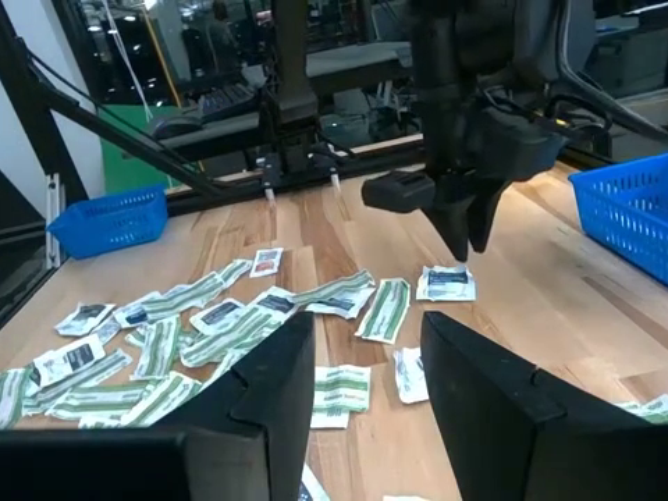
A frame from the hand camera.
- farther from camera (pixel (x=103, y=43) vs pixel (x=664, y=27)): pixel (x=103, y=43)
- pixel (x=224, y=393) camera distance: 6.6cm
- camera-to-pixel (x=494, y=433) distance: 6.9cm
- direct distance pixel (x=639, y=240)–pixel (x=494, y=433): 36.4cm
